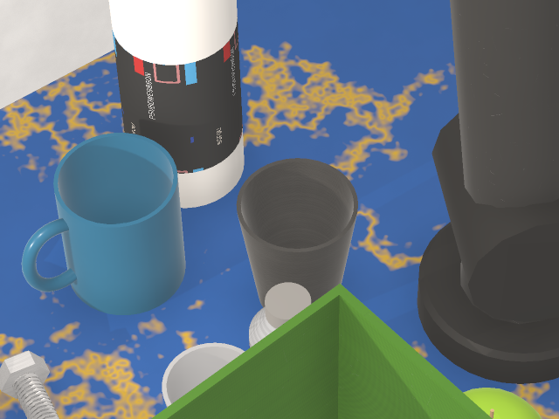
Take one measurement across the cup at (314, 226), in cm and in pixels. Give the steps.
Real size ≈ 7.7 cm
Opposite edges: (245, 244), (356, 216)
Size in the image = √((356 - 245)² + (244 - 216)²) = 114 px
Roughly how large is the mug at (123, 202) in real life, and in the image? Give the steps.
Real size ≈ 13.0 cm
Opposite edges: (89, 305), (146, 138)
Size in the image = √((146 - 89)² + (305 - 138)²) = 176 px
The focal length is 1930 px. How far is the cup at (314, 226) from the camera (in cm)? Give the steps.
Depth = focal length × real size / size in the image = 1930 × 7.7 / 114 = 130.4 cm
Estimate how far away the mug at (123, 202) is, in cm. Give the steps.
Depth = focal length × real size / size in the image = 1930 × 13.0 / 176 = 142.6 cm
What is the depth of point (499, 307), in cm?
128.0
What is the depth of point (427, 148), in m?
1.478
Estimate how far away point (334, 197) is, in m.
1.349
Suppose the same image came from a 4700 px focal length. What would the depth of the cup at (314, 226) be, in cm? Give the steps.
Depth = focal length × real size / size in the image = 4700 × 7.7 / 114 = 317.5 cm
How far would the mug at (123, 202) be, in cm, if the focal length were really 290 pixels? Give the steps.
Depth = focal length × real size / size in the image = 290 × 13.0 / 176 = 21.4 cm
